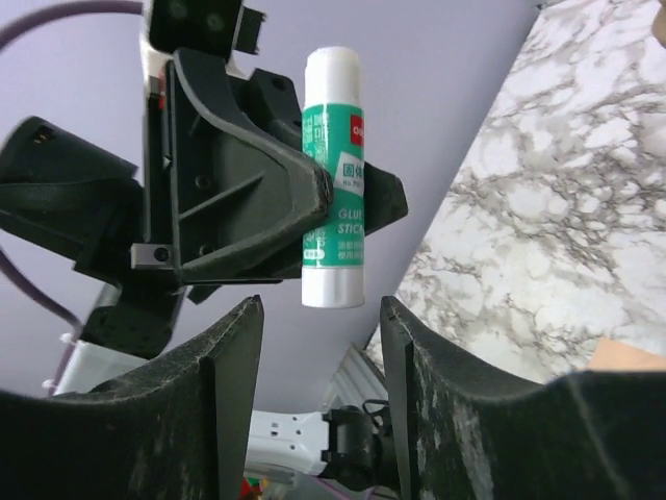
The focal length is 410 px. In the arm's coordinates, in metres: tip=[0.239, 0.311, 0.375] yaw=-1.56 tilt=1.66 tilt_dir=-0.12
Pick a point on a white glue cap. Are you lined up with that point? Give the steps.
White glue cap: at (334, 67)
Spot straight below the gripper: (320, 306)
Gap right in the picture ≈ 0.066 m
Gap up in the picture ≈ 0.024 m
Picture right, in the arm's axes = (cos(yaw), sin(yaw)) = (cos(-1.56), sin(-1.56)) = (0.011, -1.000)
Picture up, in the arm's axes = (-sin(yaw), cos(yaw)) = (1.000, 0.011)
Move = gap right × picture right + gap up × picture up = 0.066 × (0.011, -1.000) + 0.024 × (1.000, 0.011) = (0.025, -0.066) m
Goal = tip + move = (0.239, 0.311) + (0.025, -0.066) = (0.264, 0.245) m
Distance to move = √(0.025² + (-0.066)²) = 0.071 m
Lined up (within 0.02 m)? 0.071 ≥ 0.02, so no
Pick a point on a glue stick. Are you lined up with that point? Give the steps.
Glue stick: at (331, 122)
Spot straight below the gripper: (320, 306)
Gap right in the picture ≈ 0.056 m
Gap up in the picture ≈ 0.012 m
Picture right, in the arm's axes = (cos(yaw), sin(yaw)) = (cos(-1.56), sin(-1.56)) = (0.011, -1.000)
Picture up, in the arm's axes = (-sin(yaw), cos(yaw)) = (1.000, 0.011)
Move = gap right × picture right + gap up × picture up = 0.056 × (0.011, -1.000) + 0.012 × (1.000, 0.011) = (0.013, -0.056) m
Goal = tip + move = (0.239, 0.311) + (0.013, -0.056) = (0.252, 0.255) m
Distance to move = √(0.013² + (-0.056)²) = 0.057 m
Lined up (within 0.02 m)? 0.057 ≥ 0.02, so no
